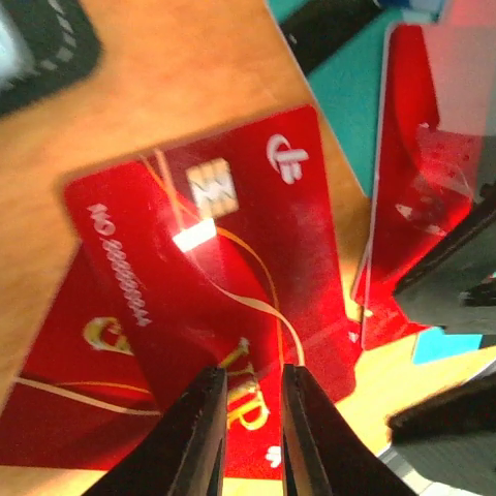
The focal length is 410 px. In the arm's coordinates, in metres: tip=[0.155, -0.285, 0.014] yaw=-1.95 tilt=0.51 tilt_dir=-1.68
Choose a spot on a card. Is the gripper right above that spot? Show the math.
Card: at (207, 233)
Going straight down, the gripper lands at: (242, 374)
Offset right in the image ≈ -0.008 m
Offset up in the image ≈ 0.038 m
Image right, in the arm's axes = (cos(yaw), sin(yaw)) = (cos(-1.95), sin(-1.95)) = (-0.370, -0.929)
Image up, in the arm's axes = (-sin(yaw), cos(yaw)) = (0.929, -0.370)
Move = offset right · image right + offset up · image up = -0.008 · (-0.370, -0.929) + 0.038 · (0.929, -0.370) = (0.038, -0.007) m
Target = tip + move = (0.155, -0.285) + (0.038, -0.007) = (0.193, -0.292) m
Length of the move = √(0.038² + (-0.007)²) = 0.039 m
Lined up (within 0.02 m)? 0.039 ≥ 0.02, so no
